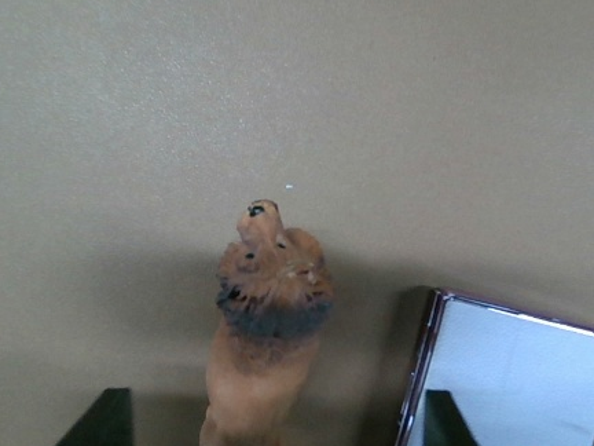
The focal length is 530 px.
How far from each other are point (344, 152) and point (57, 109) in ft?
0.352

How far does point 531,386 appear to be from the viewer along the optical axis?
0.651 ft

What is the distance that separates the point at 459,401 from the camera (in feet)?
0.647

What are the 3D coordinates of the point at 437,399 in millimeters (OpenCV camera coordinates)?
(38, 47, 143)

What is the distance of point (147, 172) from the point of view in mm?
200

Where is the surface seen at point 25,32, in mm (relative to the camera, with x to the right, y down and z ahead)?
(-99, -69, 193)

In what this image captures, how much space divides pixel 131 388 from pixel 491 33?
0.638 feet

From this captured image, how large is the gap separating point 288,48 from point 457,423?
0.458ft

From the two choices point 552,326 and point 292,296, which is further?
point 552,326

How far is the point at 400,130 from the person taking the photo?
203 mm

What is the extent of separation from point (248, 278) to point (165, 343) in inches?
3.43

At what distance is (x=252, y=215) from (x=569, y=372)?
0.472 ft

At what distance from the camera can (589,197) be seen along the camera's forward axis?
21.0 centimetres

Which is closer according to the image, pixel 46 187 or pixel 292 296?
pixel 292 296

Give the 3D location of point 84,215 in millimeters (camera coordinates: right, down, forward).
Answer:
(-79, -3, 200)

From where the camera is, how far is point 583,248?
0.211 metres

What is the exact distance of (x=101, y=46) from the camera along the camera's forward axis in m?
0.195

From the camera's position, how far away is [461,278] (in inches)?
8.24

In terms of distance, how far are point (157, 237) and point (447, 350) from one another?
0.379ft

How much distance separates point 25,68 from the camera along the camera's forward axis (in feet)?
0.637

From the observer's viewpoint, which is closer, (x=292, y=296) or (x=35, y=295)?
(x=292, y=296)
